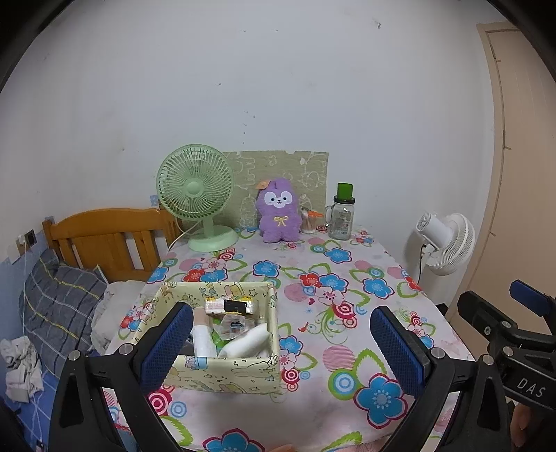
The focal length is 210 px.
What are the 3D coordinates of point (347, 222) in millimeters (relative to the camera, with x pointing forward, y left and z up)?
(680, -223, 67)

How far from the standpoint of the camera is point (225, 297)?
0.344m

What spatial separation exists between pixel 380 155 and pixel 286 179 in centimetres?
38.8

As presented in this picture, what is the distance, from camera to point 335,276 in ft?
1.696

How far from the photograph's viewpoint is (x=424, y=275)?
1.020m

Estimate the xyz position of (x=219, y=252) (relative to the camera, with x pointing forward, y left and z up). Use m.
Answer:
(0.627, 0.181, -0.030)

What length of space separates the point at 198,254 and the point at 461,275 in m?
1.561

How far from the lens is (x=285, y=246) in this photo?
66.6cm

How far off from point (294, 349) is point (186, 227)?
64.3 centimetres

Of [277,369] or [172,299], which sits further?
[172,299]

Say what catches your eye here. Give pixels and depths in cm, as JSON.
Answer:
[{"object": "wooden headboard", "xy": [104, 240], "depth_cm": 72.6}, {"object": "plain white wall", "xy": [278, 87], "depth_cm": 59.0}]

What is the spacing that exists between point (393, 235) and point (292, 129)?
24.98 inches

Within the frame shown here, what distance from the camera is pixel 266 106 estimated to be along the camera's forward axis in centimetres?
61.9

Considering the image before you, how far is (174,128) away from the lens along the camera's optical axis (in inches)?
24.15

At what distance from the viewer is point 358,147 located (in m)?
0.705

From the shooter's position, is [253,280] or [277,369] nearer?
[277,369]

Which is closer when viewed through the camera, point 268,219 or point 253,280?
point 253,280

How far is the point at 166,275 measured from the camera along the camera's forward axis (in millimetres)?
515
